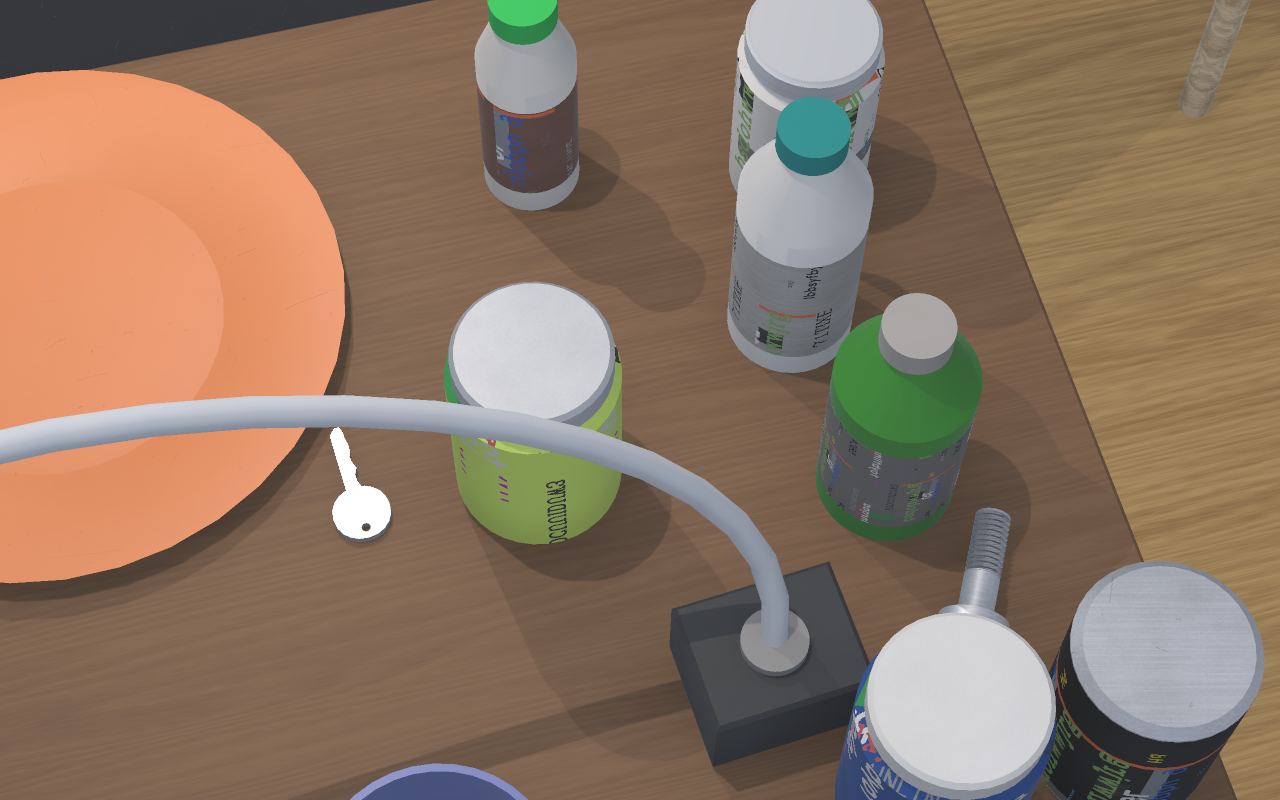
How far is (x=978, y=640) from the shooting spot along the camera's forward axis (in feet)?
2.936

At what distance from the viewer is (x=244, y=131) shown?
1.125 m

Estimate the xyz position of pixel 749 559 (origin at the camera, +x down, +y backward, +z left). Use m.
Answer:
(0.063, -0.936, -0.043)

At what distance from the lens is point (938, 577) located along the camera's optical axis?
1036mm

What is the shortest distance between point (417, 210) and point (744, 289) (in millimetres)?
176

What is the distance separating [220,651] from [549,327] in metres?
0.205

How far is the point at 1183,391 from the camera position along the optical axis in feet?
6.611

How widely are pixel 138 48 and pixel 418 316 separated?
36.0 centimetres

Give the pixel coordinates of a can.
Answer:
(1150, 684)

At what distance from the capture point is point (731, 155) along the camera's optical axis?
1.111 m

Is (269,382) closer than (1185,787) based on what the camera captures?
No

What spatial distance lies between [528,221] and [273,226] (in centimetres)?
11.9

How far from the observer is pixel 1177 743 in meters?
0.891

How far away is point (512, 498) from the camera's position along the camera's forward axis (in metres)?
0.997

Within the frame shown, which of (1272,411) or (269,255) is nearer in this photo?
(269,255)

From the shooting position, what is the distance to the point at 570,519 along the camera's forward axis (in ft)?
3.345

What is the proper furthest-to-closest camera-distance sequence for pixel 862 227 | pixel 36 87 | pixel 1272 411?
1. pixel 1272 411
2. pixel 36 87
3. pixel 862 227

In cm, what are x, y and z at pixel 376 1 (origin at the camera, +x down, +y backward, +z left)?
(-23.1, -137.6, 15.3)
